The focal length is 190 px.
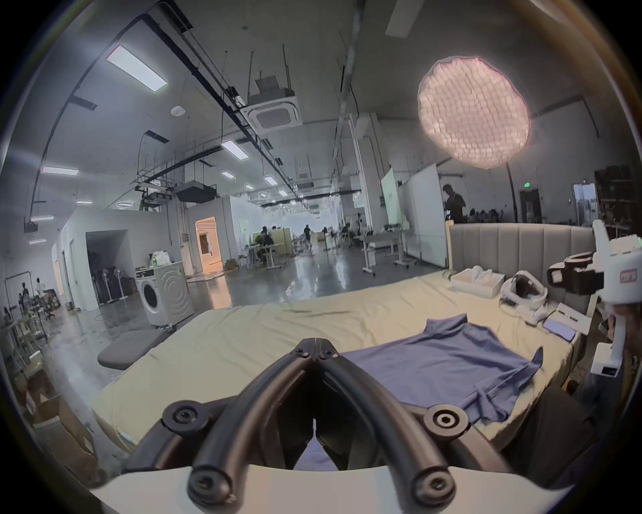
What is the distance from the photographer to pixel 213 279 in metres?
5.409

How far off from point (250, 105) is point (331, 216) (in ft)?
17.954

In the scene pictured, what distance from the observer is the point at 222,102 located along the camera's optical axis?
7.933 feet

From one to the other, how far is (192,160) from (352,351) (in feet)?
19.836

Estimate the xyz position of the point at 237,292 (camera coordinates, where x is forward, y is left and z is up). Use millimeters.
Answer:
(3700, 1753, -728)

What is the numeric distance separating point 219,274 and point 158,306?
4.511 m

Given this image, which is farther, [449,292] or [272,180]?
[272,180]

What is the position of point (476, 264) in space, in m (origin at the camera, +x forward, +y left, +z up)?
(0.988, -1.034, -0.046)

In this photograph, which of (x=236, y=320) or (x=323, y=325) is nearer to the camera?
(x=323, y=325)

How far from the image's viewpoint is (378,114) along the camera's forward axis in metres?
5.557

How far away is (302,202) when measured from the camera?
7438 millimetres

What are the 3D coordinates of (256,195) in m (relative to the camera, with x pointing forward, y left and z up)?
(7.662, 2.816, 2.717)

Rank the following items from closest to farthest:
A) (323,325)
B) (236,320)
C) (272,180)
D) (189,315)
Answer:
(323,325) → (236,320) → (189,315) → (272,180)

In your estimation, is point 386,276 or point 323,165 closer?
point 386,276

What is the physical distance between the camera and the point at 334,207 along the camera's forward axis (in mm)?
7550

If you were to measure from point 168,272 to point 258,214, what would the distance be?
593.4 cm

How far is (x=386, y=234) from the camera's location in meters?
3.518

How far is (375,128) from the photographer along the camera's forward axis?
5.773 metres

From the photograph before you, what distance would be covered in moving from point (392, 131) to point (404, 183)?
4.022 metres

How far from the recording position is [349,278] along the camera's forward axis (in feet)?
11.557

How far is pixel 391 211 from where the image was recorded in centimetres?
447.5

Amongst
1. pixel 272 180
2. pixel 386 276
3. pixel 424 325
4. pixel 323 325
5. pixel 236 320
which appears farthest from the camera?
pixel 272 180

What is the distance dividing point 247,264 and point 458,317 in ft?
22.082
